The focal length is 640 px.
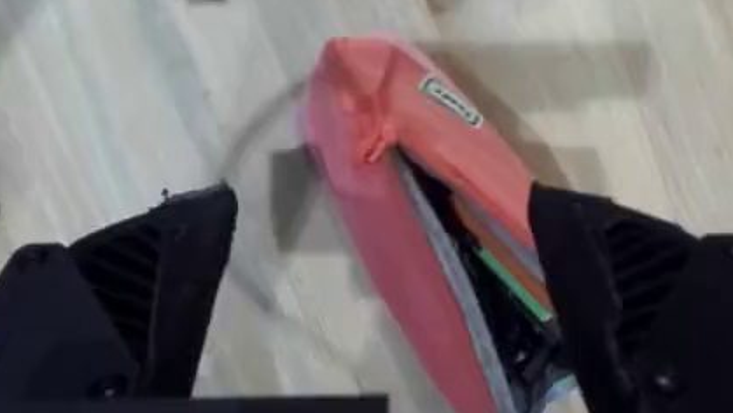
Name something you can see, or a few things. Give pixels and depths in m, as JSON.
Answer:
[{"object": "bag", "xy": [404, 188], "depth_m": 0.288}]

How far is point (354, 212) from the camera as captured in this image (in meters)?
0.326

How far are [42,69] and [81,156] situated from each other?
0.056 m

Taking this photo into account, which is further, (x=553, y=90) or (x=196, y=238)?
(x=553, y=90)

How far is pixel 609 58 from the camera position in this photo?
13.80 inches

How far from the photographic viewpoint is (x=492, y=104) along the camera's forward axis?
36.1cm

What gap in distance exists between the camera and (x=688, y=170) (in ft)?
1.184

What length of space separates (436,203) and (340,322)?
0.134 meters

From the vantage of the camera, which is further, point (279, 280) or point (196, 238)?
point (279, 280)

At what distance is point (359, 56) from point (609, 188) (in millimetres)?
168

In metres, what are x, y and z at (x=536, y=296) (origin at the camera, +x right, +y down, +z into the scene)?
(0.089, 0.047, 0.338)

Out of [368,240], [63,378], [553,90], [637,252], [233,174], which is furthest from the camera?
[233,174]

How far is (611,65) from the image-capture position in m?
0.351

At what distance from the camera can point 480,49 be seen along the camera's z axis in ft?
1.166

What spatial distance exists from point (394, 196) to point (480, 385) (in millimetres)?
101

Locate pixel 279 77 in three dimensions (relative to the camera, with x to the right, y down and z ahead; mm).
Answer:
(-51, -75, 368)

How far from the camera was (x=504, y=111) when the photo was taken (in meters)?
0.361

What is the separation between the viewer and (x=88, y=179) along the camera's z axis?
1.282 feet
